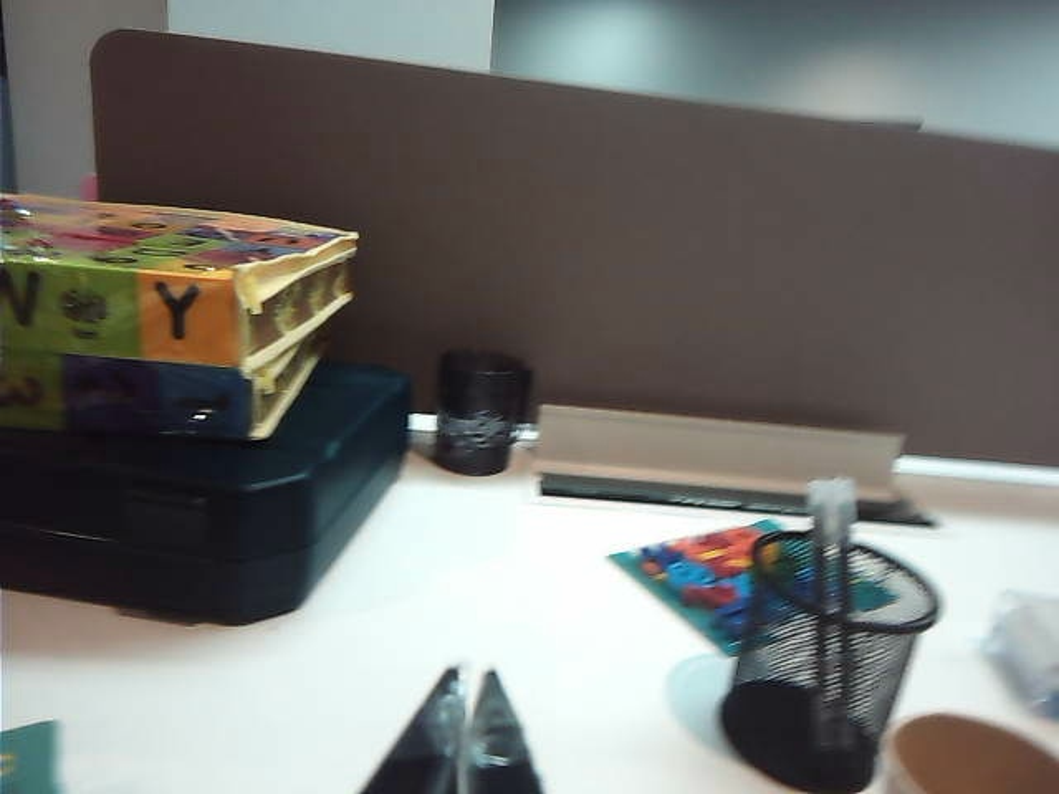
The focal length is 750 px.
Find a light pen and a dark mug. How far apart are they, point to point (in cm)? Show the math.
Light pen: at (826, 571), depth: about 39.7 cm
Dark mug: at (480, 412), depth: about 66.9 cm
Offset across the image: about 22.0 cm
Depth offset = 66.9 - 39.7 = 27.2 cm
Distance = sqrt(offset across the image^2 + depth offset^2) = sqrt(22.0^2 + 27.2^2) = 35.0 cm
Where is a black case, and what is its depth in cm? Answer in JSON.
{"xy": [181, 513], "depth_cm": 41.2}
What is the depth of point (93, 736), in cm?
34.4
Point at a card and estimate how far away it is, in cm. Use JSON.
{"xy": [720, 571], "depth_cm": 53.8}
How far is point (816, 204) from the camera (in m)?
0.711
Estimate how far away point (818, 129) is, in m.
0.690
